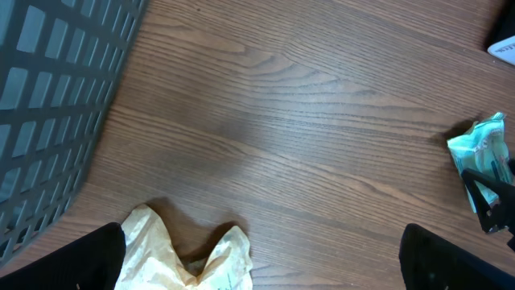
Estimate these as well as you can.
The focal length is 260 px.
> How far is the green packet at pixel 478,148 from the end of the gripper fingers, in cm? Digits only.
38.8
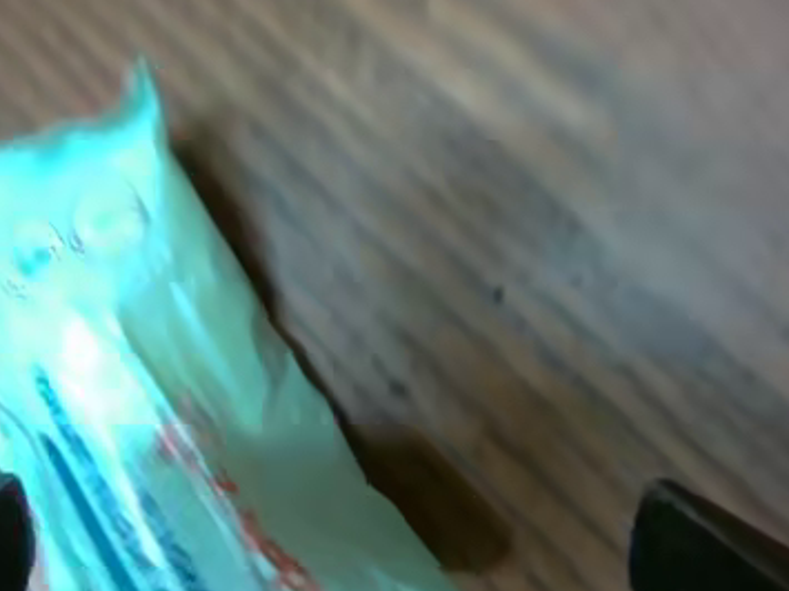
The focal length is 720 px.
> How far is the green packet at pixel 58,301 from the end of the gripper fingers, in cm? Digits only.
6.3
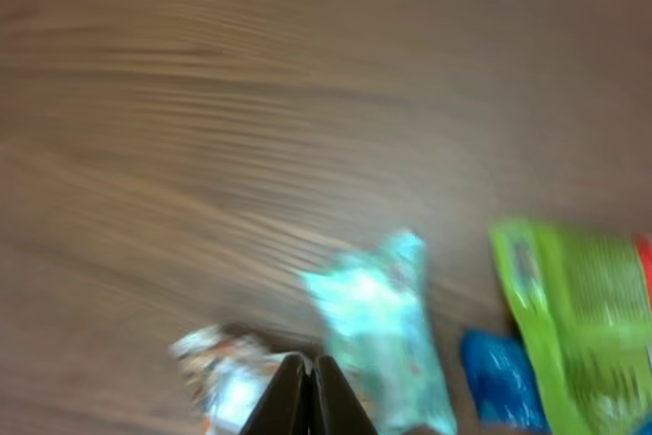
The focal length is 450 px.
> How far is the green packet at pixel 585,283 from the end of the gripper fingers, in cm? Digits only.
24.4
